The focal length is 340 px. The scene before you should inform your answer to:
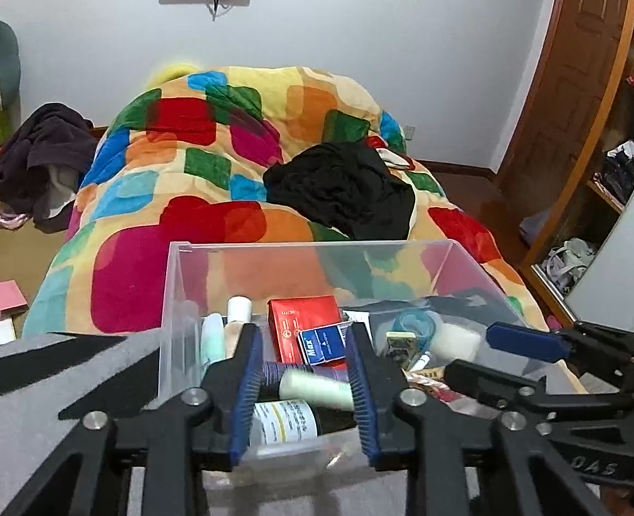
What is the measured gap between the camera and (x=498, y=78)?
1.780m

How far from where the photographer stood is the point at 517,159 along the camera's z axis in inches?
79.12

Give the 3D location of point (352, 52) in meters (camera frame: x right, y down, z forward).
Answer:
(0.191, -1.055, 1.501)

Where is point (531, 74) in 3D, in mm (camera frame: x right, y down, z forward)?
(1496, -1240, 1709)

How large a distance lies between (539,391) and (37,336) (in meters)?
0.355

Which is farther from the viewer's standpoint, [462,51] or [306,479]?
[462,51]

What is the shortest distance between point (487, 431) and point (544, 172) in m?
2.332

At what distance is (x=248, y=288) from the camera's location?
270 millimetres

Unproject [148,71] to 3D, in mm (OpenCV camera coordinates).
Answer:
(-793, -878, 1267)

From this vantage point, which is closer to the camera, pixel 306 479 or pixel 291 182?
pixel 306 479

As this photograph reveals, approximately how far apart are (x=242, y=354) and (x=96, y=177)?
0.679m

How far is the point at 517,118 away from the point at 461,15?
34.76 inches

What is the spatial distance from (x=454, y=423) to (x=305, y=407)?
5.06 inches

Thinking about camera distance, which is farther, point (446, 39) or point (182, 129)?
point (446, 39)

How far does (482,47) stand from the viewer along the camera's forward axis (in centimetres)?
160.4

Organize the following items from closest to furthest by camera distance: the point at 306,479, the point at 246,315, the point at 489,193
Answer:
the point at 306,479 → the point at 246,315 → the point at 489,193

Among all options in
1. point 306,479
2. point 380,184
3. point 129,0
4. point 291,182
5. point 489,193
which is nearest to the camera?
point 306,479

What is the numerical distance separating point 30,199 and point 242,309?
2.579 feet

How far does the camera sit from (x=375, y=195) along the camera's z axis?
27.85 inches

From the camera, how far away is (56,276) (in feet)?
1.211

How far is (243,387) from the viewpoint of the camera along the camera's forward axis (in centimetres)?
8.4

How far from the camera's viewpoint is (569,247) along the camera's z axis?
4.231 feet

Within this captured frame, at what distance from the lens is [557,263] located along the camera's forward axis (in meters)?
1.286
